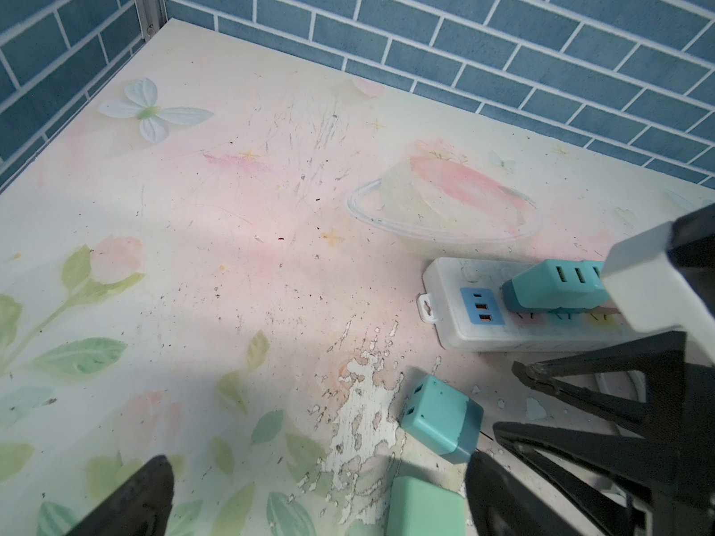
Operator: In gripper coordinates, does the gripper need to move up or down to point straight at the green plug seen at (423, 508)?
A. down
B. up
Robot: A. down
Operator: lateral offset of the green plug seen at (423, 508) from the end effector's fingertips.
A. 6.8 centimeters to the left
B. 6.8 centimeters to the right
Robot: B. 6.8 centimeters to the right
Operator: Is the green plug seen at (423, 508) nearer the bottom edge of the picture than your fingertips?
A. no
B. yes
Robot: B. yes
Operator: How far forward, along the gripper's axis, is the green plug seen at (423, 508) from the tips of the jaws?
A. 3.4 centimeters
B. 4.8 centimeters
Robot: B. 4.8 centimeters
